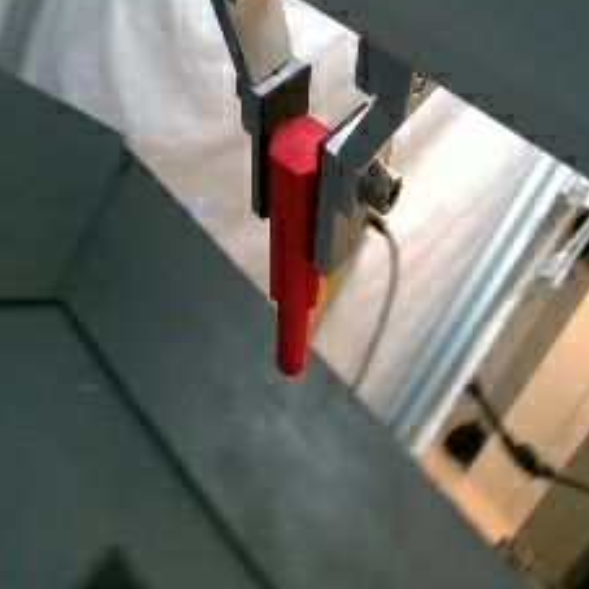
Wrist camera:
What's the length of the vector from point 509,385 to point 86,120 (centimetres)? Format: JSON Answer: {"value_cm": 336.0}
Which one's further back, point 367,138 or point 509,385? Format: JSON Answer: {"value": "point 509,385"}
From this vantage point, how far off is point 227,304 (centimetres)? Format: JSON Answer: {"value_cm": 54.9}
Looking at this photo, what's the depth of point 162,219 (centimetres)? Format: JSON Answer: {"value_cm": 59.1}
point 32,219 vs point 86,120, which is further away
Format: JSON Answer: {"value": "point 86,120"}
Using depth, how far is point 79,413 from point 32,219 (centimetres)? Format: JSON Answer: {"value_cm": 19.6}
